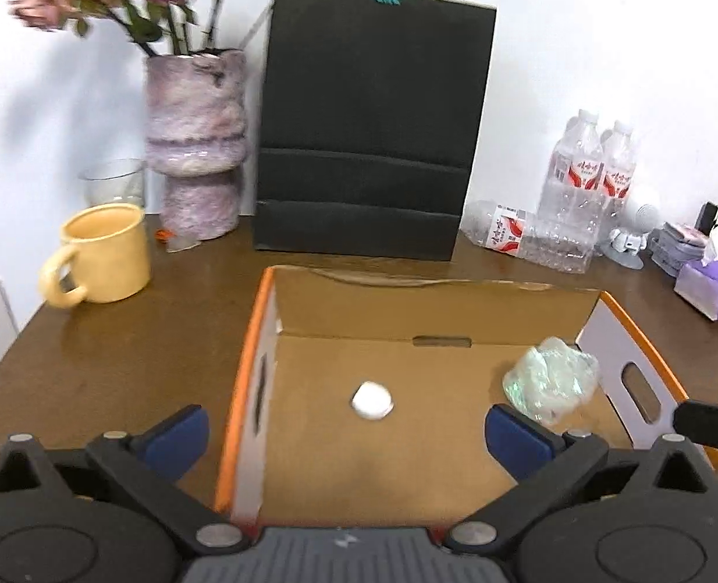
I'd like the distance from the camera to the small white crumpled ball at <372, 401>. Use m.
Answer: The depth is 0.324 m.
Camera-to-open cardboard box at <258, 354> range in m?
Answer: 0.287 m from the camera.
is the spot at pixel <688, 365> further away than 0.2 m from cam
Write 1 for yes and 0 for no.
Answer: 1
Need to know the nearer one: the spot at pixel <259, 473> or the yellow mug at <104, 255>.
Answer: Closer: the spot at pixel <259, 473>
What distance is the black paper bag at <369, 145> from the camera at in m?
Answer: Around 0.484 m.
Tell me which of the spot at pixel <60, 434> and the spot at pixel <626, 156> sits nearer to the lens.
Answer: The spot at pixel <60, 434>.
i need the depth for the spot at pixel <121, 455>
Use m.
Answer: I'd estimate 0.080 m.
